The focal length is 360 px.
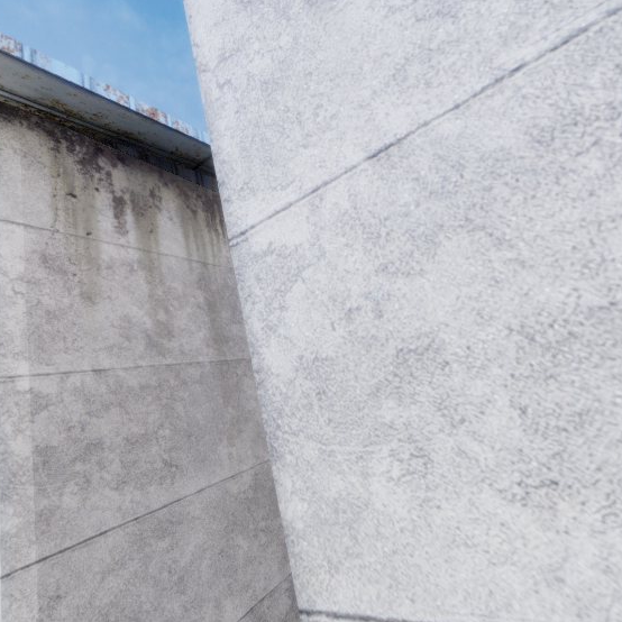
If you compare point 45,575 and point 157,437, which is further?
point 157,437

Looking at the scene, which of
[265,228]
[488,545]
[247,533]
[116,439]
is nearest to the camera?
[488,545]

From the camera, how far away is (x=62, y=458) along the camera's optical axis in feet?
10.1

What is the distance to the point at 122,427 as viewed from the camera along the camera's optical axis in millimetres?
3516

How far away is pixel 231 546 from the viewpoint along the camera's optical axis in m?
4.03

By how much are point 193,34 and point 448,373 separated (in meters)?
1.98

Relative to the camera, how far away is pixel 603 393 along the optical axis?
2.62 ft

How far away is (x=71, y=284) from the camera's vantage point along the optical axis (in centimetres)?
354

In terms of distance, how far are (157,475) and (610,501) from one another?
3.77 meters

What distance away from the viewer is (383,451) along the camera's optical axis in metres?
1.09

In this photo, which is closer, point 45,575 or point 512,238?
point 512,238

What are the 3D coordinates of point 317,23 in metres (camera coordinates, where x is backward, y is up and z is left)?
(-1.33, 1.09, -0.03)

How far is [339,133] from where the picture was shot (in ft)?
4.09

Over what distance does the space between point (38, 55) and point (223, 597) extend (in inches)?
217

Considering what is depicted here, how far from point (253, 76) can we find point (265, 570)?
4.87 m

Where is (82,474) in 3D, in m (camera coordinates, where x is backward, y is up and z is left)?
(-3.15, -1.37, 1.91)

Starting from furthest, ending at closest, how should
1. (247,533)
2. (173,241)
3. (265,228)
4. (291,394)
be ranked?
(173,241) → (247,533) → (265,228) → (291,394)

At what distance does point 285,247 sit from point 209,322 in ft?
11.9

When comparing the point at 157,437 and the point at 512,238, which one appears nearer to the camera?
the point at 512,238

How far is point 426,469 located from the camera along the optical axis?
102cm

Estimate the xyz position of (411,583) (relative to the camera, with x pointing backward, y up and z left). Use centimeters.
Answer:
(-102, -77, -29)

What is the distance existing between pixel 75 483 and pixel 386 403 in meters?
3.15

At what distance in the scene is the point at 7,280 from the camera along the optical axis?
3.14 metres
